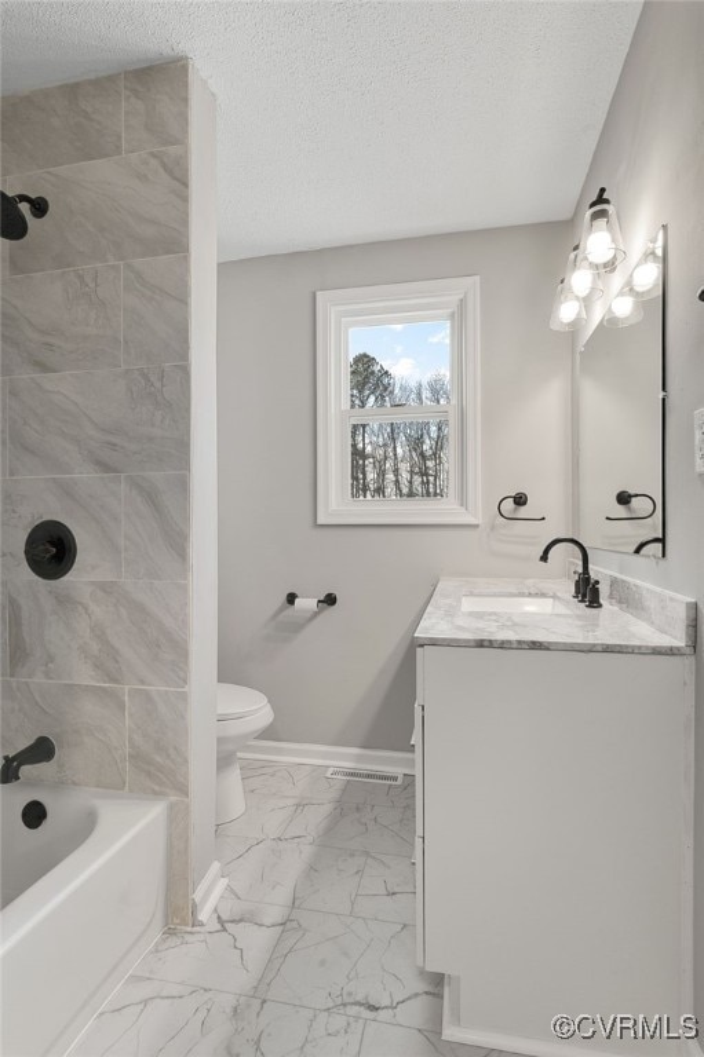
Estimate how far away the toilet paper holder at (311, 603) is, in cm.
266.2
